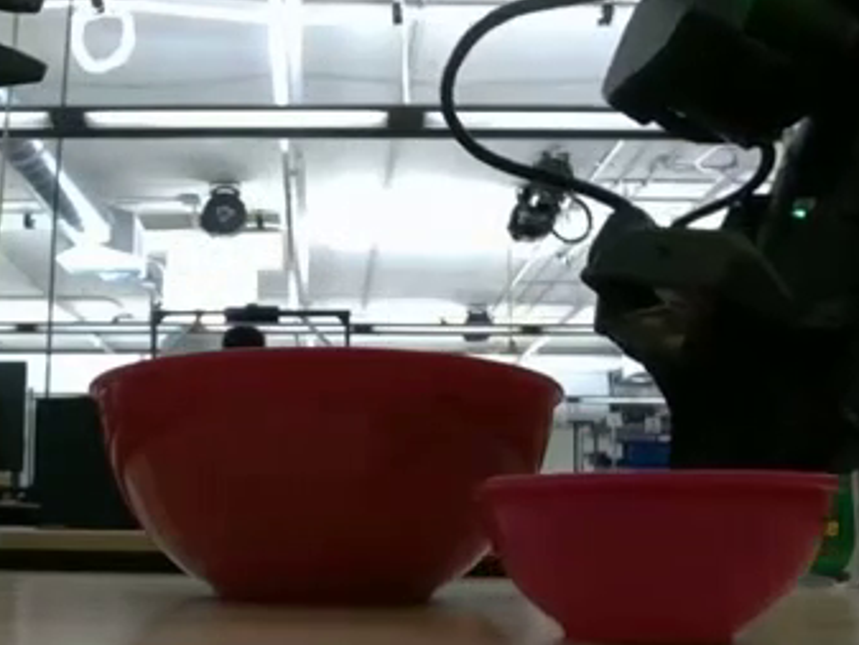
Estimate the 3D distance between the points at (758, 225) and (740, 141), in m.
0.032
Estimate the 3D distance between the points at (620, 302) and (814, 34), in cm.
10.7
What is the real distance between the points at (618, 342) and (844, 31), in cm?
14.0
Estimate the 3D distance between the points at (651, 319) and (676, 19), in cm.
11.7
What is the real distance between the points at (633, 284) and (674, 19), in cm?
9.6
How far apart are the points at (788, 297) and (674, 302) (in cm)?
3.3
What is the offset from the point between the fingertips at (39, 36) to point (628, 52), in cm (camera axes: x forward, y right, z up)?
-12.5, 26.0, -6.7
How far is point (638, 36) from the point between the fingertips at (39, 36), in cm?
29.9
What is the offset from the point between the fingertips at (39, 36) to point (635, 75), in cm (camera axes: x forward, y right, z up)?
-13.7, 25.9, -8.1
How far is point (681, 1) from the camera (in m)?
0.281
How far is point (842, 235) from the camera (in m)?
0.290
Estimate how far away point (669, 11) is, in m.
0.288
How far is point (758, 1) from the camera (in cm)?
27.7
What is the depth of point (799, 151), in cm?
31.2
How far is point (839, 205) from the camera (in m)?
0.292
